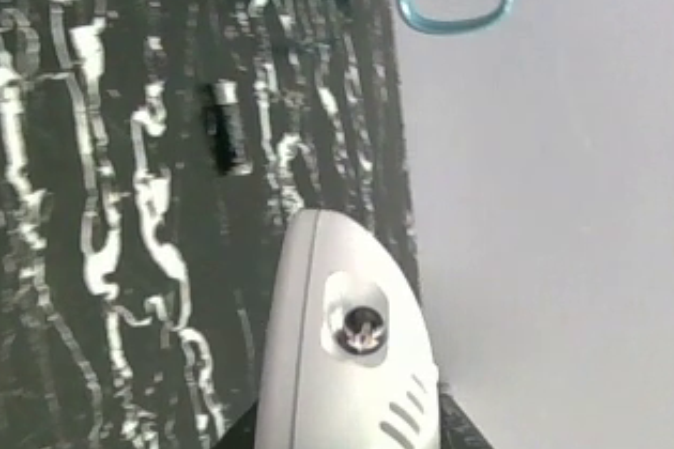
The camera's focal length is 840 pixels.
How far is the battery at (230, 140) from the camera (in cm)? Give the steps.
Real span ≈ 4.3 cm
Edge pixels: (218, 80), (237, 174)
Span in the image = √((237 − 218)² + (174 − 80)²) = 96 px
Distance from the camera = focal length × real span / span in the image = 840 × 4.3 / 96 = 37.6 cm
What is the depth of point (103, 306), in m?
0.292
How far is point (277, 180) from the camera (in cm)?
44.0
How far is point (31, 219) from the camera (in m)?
0.259
